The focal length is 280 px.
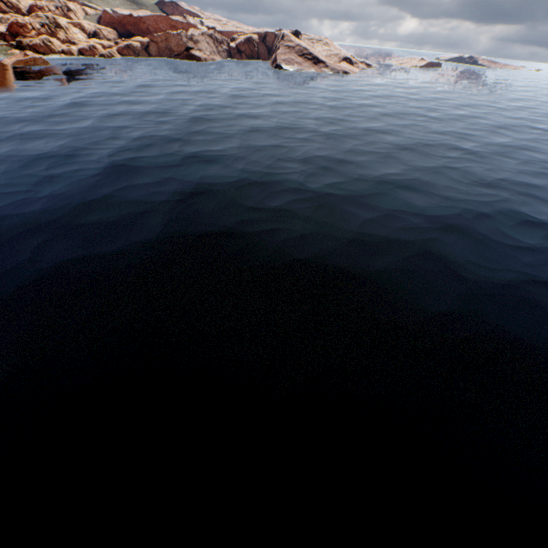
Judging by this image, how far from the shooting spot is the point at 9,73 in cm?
5902

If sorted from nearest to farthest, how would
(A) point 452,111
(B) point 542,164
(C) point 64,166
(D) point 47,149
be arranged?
(C) point 64,166, (D) point 47,149, (B) point 542,164, (A) point 452,111

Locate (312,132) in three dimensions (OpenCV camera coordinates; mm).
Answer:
(5496, -20266, 39496)

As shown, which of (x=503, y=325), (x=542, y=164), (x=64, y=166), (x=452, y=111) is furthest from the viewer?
(x=452, y=111)

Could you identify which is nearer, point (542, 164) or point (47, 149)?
point (47, 149)

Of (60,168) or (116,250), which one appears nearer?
(116,250)

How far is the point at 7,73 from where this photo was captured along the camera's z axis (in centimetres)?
5890

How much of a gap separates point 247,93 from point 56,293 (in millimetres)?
59558

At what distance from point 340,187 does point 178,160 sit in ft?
55.0

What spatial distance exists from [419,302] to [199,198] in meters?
17.9

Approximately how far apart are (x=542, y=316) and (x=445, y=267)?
5330 mm

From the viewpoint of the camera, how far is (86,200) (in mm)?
21378

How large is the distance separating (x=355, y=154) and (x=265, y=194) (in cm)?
1622

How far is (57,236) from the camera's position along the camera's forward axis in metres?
17.8

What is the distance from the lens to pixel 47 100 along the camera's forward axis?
43586 millimetres

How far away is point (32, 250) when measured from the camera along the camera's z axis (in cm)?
1666

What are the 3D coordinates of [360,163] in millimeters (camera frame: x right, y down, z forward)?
(9851, -12536, 31312)

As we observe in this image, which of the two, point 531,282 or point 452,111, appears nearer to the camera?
point 531,282

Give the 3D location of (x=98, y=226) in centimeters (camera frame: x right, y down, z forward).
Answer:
(-1202, -331, 1901)

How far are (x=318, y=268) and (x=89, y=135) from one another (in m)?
33.3

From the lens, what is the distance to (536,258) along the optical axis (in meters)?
19.4

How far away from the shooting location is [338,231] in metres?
20.4

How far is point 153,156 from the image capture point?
1139 inches
